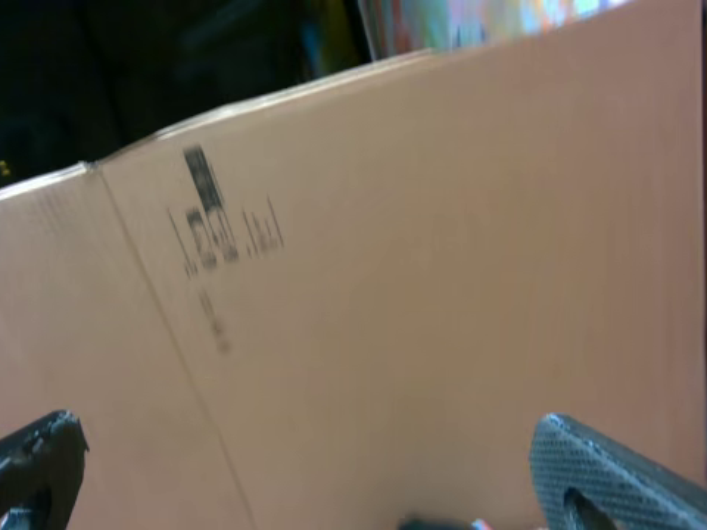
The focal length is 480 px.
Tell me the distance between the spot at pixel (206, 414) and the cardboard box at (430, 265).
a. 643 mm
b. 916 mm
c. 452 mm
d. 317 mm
d
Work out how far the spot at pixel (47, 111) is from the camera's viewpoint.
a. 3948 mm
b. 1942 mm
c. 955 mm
b
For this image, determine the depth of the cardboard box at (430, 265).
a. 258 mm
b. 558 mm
b
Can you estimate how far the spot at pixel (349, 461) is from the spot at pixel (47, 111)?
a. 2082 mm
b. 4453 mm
a
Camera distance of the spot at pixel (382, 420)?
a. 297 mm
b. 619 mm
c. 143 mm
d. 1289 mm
b
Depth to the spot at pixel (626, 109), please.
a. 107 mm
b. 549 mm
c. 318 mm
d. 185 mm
b
